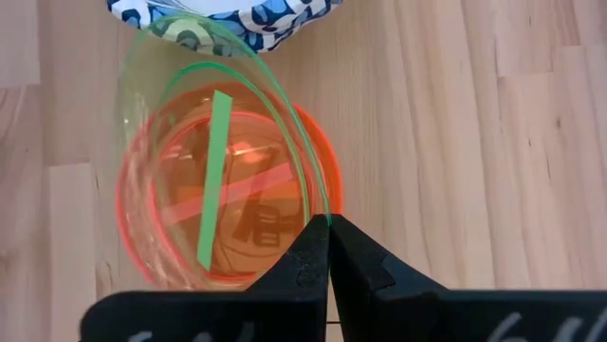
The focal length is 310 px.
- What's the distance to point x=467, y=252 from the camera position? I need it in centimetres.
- ~25.4 cm.
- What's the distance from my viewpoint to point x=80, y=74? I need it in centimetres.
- ~28.6 cm.
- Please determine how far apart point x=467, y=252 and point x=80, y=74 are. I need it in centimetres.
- ~38.0 cm.
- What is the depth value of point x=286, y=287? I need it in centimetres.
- ~5.9 cm.
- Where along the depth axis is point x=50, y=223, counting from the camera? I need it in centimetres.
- ~27.9 cm.
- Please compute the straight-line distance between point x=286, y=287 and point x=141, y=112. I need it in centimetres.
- ~27.2 cm.
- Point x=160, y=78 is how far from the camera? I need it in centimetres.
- ~27.0 cm.
